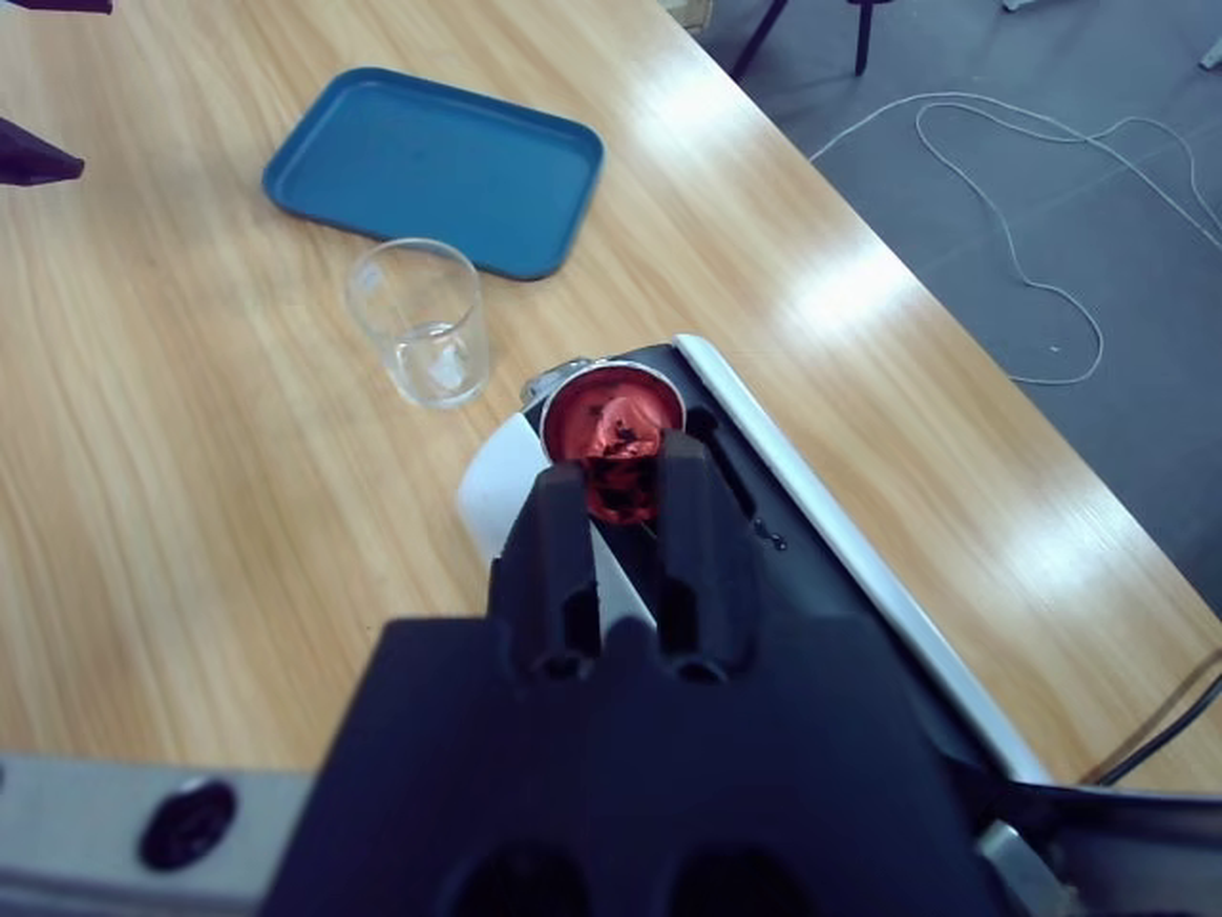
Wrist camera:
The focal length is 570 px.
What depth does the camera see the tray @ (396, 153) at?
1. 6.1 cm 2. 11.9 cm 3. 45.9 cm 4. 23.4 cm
3
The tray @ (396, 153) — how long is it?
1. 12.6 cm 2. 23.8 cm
2
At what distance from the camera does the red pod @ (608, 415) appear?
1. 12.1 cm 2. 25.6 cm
1
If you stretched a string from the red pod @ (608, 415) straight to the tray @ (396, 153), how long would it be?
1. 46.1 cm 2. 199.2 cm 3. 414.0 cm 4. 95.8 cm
1
